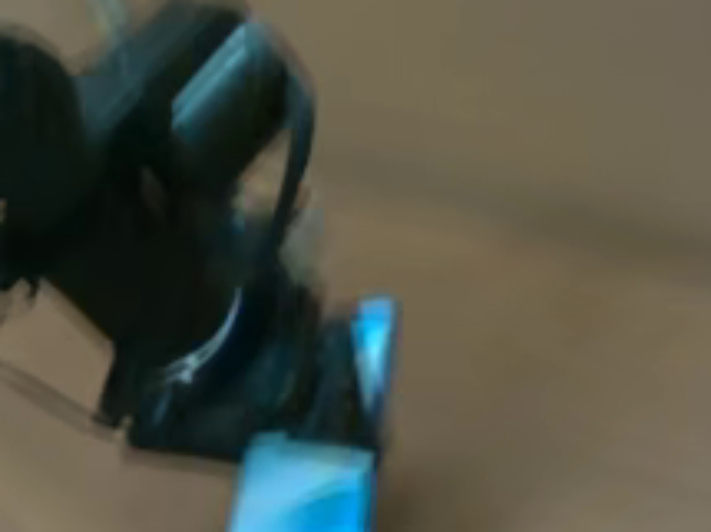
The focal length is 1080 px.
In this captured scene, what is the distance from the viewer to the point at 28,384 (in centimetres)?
91.0

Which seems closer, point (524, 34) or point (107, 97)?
point (107, 97)

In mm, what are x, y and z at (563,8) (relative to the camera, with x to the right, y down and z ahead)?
(129, -162, 712)

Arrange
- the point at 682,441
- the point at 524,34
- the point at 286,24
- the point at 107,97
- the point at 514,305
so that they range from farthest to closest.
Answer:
the point at 286,24
the point at 514,305
the point at 524,34
the point at 682,441
the point at 107,97

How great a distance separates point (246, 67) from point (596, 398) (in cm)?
39.5

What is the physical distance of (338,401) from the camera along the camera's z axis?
0.455 m

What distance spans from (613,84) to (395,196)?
26.8cm

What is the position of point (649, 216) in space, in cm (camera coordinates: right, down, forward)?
(20.0, -3.3, 77.1)

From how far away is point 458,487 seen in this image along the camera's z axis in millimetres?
679

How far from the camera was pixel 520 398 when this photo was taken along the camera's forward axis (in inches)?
28.68

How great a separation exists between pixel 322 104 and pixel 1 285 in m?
0.585

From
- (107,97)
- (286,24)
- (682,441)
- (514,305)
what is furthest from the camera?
(286,24)

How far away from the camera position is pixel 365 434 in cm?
46.3

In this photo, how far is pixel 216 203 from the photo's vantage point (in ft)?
1.370

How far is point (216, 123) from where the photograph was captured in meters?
0.399

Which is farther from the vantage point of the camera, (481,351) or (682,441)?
(481,351)

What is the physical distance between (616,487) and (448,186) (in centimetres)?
32.5

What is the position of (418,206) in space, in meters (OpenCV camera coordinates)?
(0.051, -0.049, 0.938)

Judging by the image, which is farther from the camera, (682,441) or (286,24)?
(286,24)

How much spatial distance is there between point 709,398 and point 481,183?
0.863ft

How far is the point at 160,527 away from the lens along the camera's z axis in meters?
0.726

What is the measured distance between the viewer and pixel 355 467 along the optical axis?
0.506 meters

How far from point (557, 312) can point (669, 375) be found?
0.345 feet
